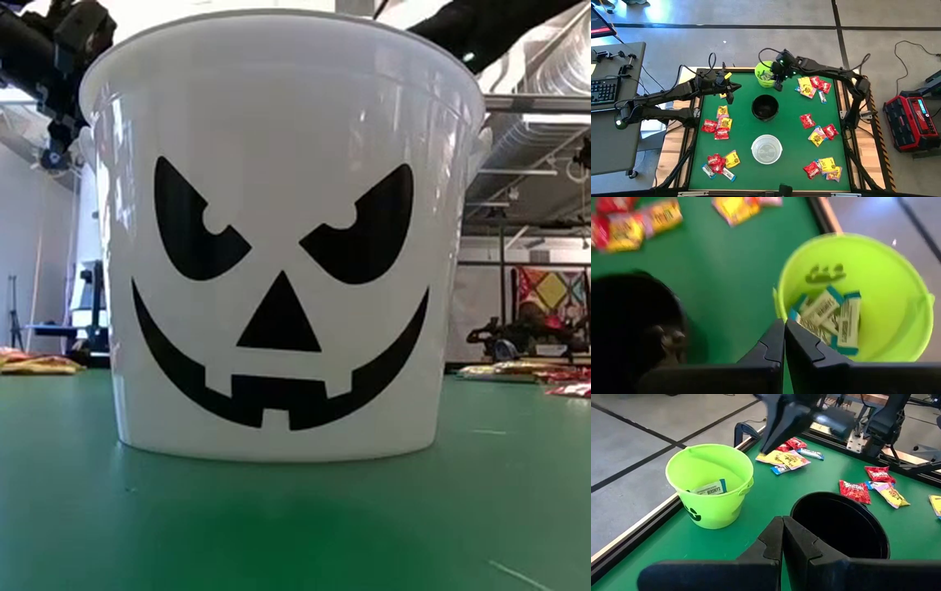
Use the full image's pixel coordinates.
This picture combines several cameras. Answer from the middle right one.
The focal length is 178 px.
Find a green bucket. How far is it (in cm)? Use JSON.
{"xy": [853, 290], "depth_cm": 25.8}
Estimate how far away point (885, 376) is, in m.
0.03
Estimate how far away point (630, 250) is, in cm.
32.0
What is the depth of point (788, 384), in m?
0.24
